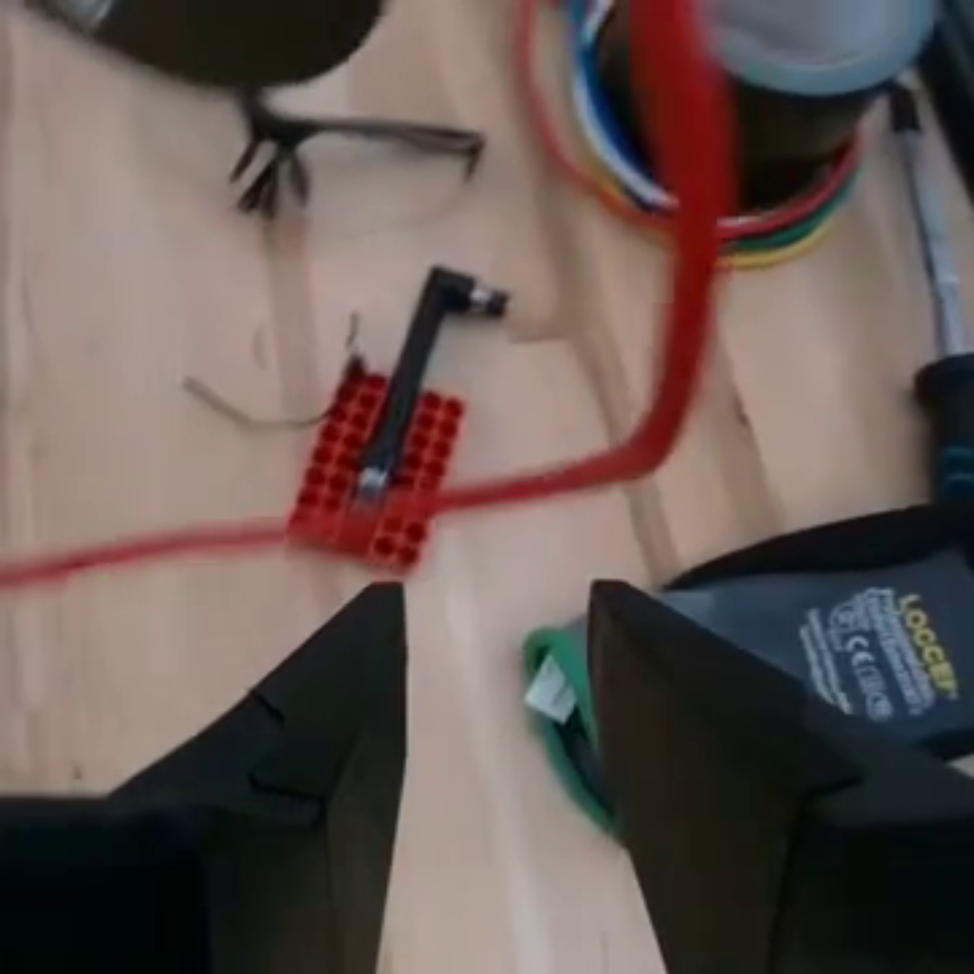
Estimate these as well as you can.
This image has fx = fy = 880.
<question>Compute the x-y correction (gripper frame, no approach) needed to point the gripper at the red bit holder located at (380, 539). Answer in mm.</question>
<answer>Left: 21 mm; down: 65 mm.</answer>
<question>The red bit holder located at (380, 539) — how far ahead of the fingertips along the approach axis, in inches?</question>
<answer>6.7 in.</answer>
